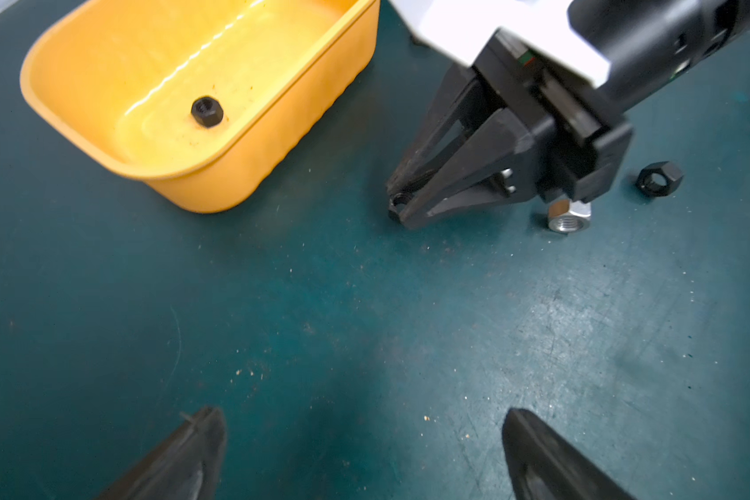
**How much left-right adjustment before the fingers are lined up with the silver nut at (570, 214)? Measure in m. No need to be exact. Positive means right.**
0.13

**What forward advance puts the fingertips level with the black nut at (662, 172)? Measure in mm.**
143

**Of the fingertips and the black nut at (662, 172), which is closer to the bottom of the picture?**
the fingertips

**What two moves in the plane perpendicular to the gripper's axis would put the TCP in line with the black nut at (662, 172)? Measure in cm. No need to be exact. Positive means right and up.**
20, 5

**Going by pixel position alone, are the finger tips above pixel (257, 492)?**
yes

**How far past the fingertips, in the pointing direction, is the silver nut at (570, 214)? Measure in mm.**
119

